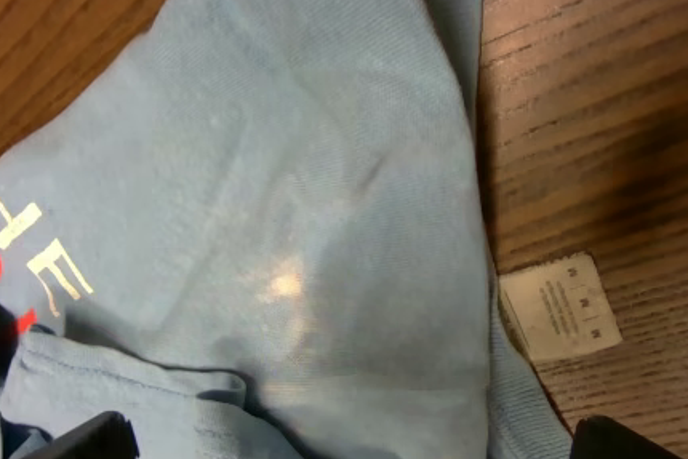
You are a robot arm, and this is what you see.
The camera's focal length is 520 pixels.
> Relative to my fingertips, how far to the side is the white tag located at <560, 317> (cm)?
About 5.5cm right, I think.
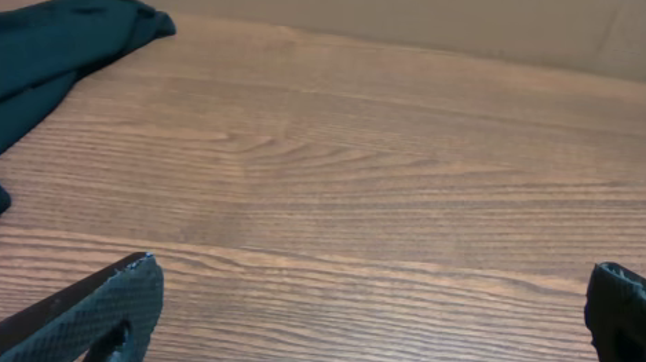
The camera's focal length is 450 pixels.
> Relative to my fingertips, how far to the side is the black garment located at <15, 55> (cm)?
About 31.1cm left, I think.
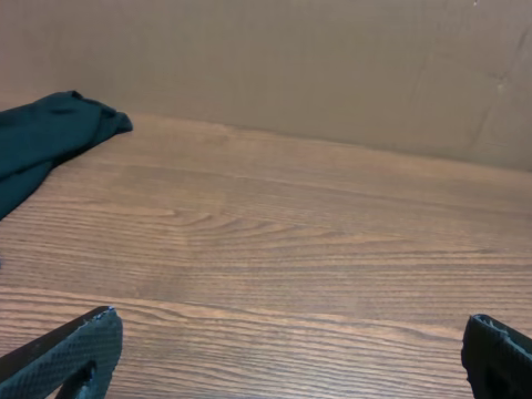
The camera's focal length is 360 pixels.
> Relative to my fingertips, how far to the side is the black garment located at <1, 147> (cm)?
About 31.3cm left, I think.
